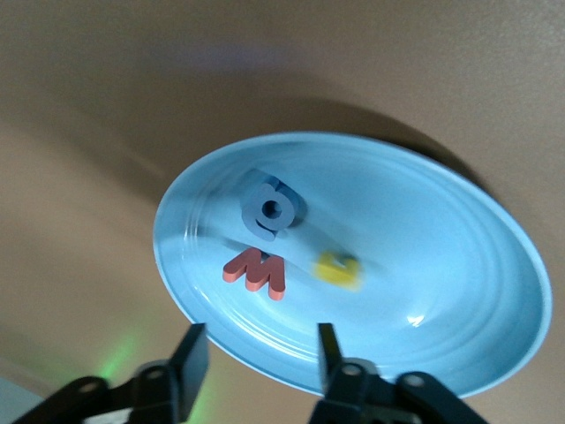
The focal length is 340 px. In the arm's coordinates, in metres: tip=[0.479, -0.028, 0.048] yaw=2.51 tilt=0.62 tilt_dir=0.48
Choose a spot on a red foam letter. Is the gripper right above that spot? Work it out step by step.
Red foam letter: pixel (269, 271)
Spot straight below the gripper: (276, 299)
Offset right in the picture ~ -0.006 m
Offset up in the picture ~ 0.009 m
Picture right, in the arm's axes = (cos(yaw), sin(yaw)) = (cos(2.51), sin(2.51)) = (-0.807, 0.590)
Picture up, in the arm's axes = (-sin(yaw), cos(yaw)) = (-0.590, -0.807)
Move = offset right * picture right + offset up * picture up = -0.006 * (-0.807, 0.590) + 0.009 * (-0.590, -0.807) = (0.000, -0.011) m
Target = tip + move = (0.479, -0.028) + (0.000, -0.011) = (0.479, -0.039) m
Length of the move = sqrt(0.000**2 + (-0.011)**2) = 0.011 m
Lined up (within 0.02 m)? 0.011 < 0.02, so yes
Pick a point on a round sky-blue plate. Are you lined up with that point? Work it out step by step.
Round sky-blue plate: pixel (448, 298)
Spot straight below the gripper: (276, 299)
Offset right in the picture ~ 0.087 m
Offset up in the picture ~ 0.003 m
Picture right, in the arm's axes = (cos(yaw), sin(yaw)) = (cos(2.51), sin(2.51)) = (-0.807, 0.590)
Picture up, in the arm's axes = (-sin(yaw), cos(yaw)) = (-0.590, -0.807)
Move = offset right * picture right + offset up * picture up = 0.087 * (-0.807, 0.590) + 0.003 * (-0.590, -0.807) = (-0.072, 0.049) m
Target = tip + move = (0.479, -0.028) + (-0.072, 0.049) = (0.407, 0.021) m
Length of the move = sqrt((-0.072)**2 + 0.049**2) = 0.087 m
Lined up (within 0.02 m)? 0.087 >= 0.02, so no
